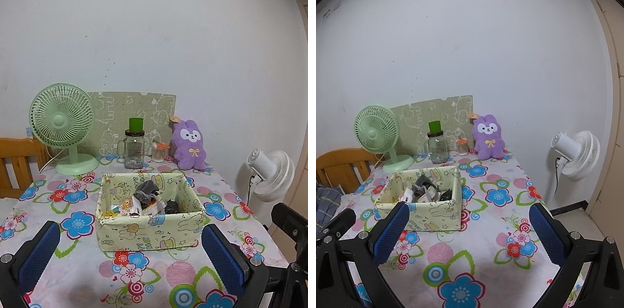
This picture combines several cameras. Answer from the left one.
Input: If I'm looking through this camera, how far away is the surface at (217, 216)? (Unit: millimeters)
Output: 420 millimeters.
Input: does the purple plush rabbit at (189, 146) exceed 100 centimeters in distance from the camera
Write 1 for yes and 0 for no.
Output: 0
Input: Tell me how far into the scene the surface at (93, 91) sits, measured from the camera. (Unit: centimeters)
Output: 64.6 centimeters.
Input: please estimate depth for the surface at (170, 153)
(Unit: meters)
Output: 0.800 meters.
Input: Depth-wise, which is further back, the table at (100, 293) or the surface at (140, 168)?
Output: The surface at (140, 168).
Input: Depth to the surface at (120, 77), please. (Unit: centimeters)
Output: 64.8 centimeters.
